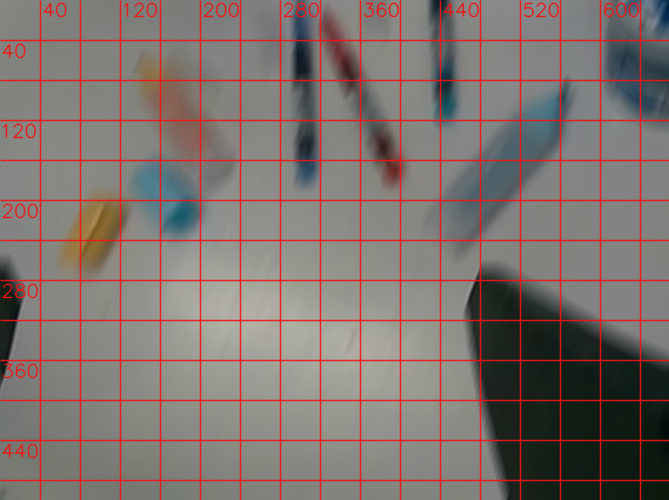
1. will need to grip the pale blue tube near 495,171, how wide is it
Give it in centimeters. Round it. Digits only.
3
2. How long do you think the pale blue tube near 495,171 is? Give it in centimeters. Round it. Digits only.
10
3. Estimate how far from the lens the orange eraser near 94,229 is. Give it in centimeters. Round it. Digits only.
46
